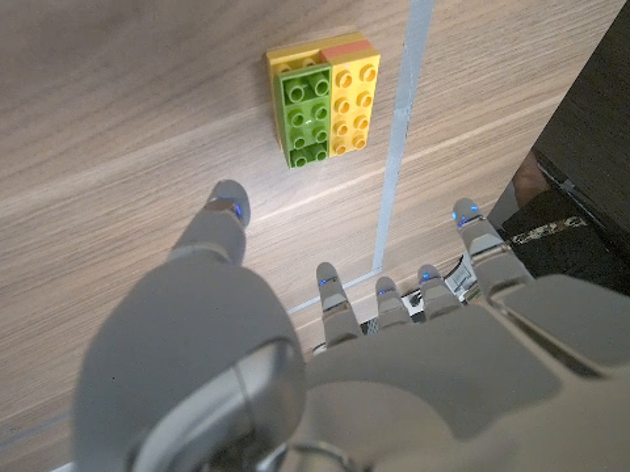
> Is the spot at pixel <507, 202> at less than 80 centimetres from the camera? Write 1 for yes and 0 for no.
0
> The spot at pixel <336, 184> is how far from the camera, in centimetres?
Approx. 30.1 centimetres.
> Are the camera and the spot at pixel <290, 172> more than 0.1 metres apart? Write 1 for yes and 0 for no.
1
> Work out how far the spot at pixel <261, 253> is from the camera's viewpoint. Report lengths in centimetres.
Approx. 34.1 centimetres.
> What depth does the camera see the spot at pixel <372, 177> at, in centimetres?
Approx. 31.5 centimetres.
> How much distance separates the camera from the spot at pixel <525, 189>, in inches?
Approx. 53.0 inches.
